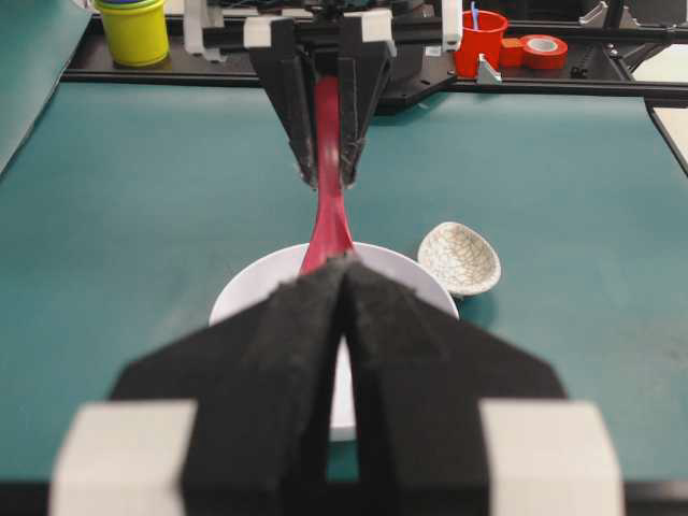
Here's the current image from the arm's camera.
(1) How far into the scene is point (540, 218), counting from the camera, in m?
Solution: 0.558 m
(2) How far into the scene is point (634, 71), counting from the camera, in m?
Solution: 0.857 m
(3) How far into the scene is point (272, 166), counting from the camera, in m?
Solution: 0.620 m
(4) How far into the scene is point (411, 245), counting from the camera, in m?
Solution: 0.529 m
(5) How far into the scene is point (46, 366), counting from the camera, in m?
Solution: 0.431 m
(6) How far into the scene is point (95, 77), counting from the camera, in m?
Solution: 0.755 m
